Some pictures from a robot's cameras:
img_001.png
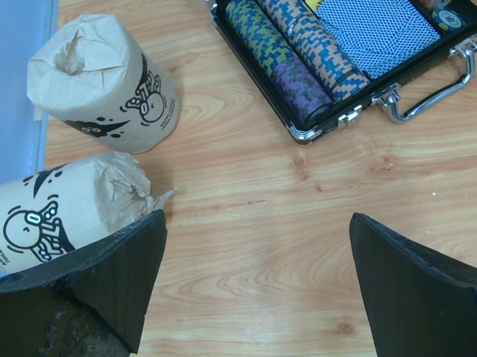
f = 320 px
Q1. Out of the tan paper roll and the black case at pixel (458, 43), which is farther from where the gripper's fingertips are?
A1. The black case

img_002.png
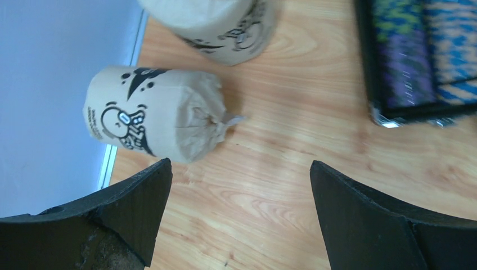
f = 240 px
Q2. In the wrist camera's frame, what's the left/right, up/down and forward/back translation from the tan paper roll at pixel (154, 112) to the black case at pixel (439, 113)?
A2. Right: 26.4 cm, down: 0.2 cm and back: 1.3 cm

